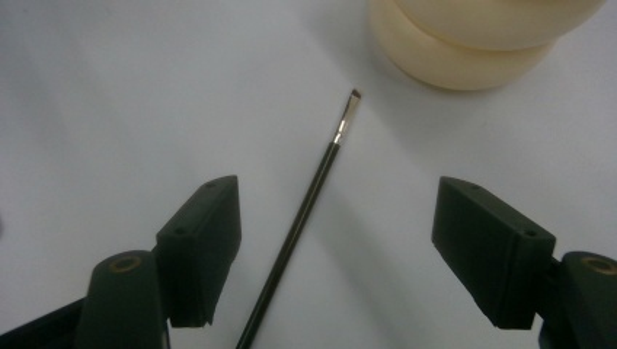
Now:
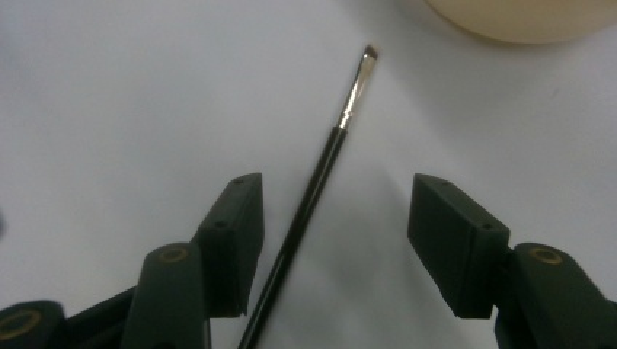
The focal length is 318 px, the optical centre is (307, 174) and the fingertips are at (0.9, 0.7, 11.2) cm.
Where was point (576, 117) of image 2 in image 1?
[500, 141]
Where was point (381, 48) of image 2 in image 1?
[363, 92]
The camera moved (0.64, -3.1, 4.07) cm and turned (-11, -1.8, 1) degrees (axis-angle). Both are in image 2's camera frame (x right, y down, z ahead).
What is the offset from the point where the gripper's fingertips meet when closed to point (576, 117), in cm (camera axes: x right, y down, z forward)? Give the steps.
Same point in image 1: (500, 141)
Lens distortion: small
Without the rotation = (500, 141) rotated by (11, 1.8, -1) degrees = (521, 72)
Disparity in x = 521 - 576 = -55 px
Pixels from centre = 521 - 307 = 214 px
Depth = (focal length × move right - pixels from centre × move ahead) / disparity = (318 × 0.64 - 214 × 4.07) / (-55) = (203.52 - 870.98) / (-55) = -667.46 / (-55) = 12.1 cm
Right of the camera ≈ 10.4 cm
Down from the camera ≈ -2.2 cm
Offset = (right, down, depth) - fingertips = (10.4, -2.2, 12.1) - (0.9, 0.7, 11.2) = (9.5, -2.9, 0.9) cm
Between the fingers? no
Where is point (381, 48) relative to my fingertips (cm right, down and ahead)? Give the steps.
Same point in image 1: (363, 92)
Lens distortion: small
Without the rotation = (363, 92) rotated by (11, 1.8, -1) degrees = (376, 21)
Disparity in y = 21 - 48 = -27 px
Pixels from centre = 21 - 174 = -153 px
Depth = (focal length × move down - pixels from centre × move ahead) / disparity = (318 × (-3.1) - (-153) × 4.07) / (-27) = (-985.8 - (-622.71)) / (-27) = -363.09 / (-27) = 13.4 cm
Right of the camera = (x - centre x) × depth / focal length = (381 - 307) × 13.4 / 318 = 3.1 cm
Down from the camera = (y - centre y) × depth / focal length = (48 - 174) × 13.4 / 318 = -5.3 cm
Offset = (right, down, depth) - fingertips = (3.1, -5.3, 13.4) - (0.9, 0.7, 11.2) = (2.2, -6.0, 2.2) cm
Between the fingers? no
